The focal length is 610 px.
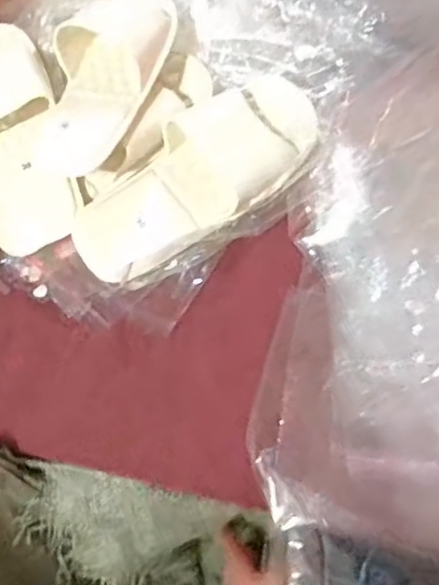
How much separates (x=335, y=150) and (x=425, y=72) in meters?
0.112

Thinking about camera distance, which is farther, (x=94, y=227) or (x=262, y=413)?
(x=94, y=227)

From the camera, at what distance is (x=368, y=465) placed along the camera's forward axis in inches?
18.32

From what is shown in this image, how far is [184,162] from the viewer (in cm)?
58.8

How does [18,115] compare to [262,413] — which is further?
[18,115]

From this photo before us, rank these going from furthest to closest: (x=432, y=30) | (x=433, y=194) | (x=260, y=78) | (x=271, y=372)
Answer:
(x=432, y=30)
(x=260, y=78)
(x=433, y=194)
(x=271, y=372)

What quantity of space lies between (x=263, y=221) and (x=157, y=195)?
0.350 feet

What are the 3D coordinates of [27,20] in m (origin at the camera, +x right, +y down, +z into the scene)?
(-0.212, -0.302, 0.636)

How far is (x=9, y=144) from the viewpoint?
60.6 cm

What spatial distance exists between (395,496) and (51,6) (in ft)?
1.923

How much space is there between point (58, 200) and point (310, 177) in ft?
0.830

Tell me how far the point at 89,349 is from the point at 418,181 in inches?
13.57

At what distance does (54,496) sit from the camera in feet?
1.728

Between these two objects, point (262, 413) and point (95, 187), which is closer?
point (262, 413)

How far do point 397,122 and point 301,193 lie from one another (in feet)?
0.382

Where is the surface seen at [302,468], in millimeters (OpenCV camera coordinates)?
(61, 130, 471)

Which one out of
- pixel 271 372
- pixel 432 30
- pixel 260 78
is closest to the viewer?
pixel 271 372

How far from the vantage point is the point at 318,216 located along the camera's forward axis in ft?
1.913

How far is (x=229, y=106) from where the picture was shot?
1.953 ft

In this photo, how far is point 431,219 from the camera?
1.870 ft

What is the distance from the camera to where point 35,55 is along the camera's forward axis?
0.620 m

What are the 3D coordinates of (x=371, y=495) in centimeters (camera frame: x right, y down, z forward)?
(10.9, 14.5, 46.0)

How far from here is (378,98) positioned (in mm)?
604
